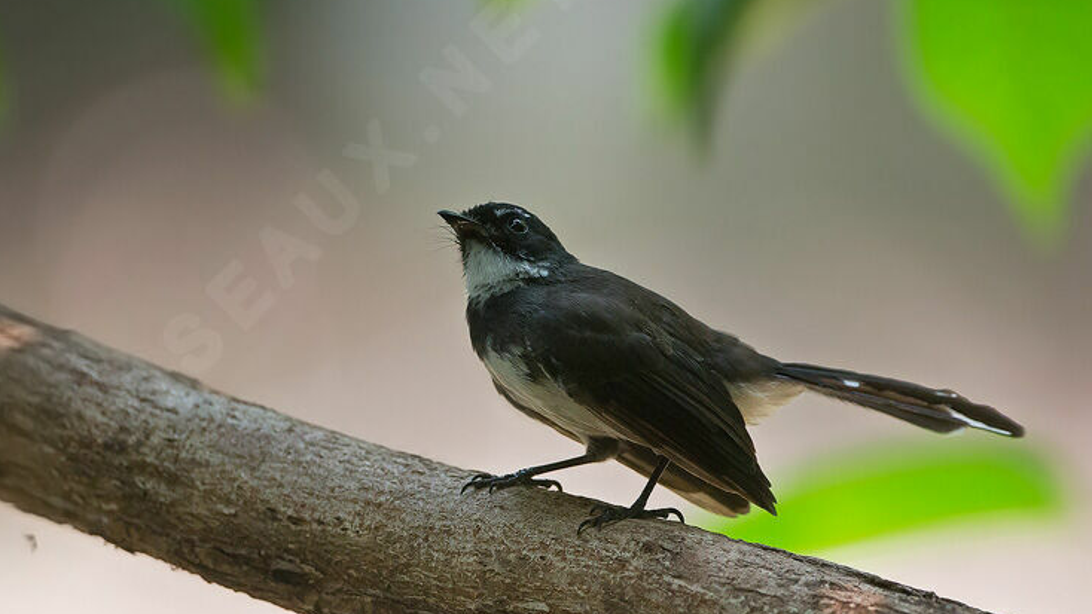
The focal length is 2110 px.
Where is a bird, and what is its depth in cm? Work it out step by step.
Location: (643, 372)
Edge pixels: (469, 308), (1022, 436)
Size in pixels = sqrt((1022 - 469)**2 + (436 - 308)**2) = 568 px
Physical size ~ 14.5 cm
Depth = focal length * physical size / size in pixels = 2110 * 14.5 / 568 = 53.9 cm
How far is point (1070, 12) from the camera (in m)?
0.48
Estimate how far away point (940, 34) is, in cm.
48.7
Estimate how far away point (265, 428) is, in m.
0.52
